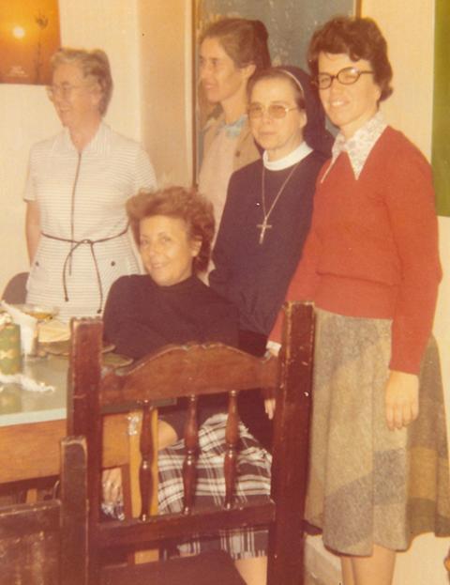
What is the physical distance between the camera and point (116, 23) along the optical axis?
358 cm

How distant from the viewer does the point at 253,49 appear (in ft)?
7.43

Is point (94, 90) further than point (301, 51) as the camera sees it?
Yes

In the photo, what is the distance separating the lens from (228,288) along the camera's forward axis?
6.79 feet

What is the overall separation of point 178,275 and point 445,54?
846 millimetres

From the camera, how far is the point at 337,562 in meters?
2.19

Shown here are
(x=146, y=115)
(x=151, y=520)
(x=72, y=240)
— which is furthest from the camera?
(x=146, y=115)

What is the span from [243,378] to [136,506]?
2.21 ft

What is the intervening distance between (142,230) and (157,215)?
0.06 metres

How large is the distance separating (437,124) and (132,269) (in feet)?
4.78

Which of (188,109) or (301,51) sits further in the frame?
(188,109)

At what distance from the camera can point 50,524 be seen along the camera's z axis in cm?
77

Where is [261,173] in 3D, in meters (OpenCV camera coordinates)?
(0.09, -0.31, 2.01)

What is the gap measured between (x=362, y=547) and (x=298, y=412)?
2.02 ft

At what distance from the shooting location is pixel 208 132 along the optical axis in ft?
8.91

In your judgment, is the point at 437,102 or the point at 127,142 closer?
the point at 437,102

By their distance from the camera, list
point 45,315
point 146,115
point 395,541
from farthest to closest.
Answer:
point 146,115 → point 45,315 → point 395,541

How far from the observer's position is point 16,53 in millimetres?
3410

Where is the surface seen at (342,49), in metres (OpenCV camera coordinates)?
(0.24, -0.49, 1.56)

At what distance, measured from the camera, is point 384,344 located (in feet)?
5.06

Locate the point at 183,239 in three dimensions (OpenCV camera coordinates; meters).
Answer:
(-0.11, -0.14, 2.02)

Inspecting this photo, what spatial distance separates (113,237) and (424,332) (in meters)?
1.56

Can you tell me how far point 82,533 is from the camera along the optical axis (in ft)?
2.63
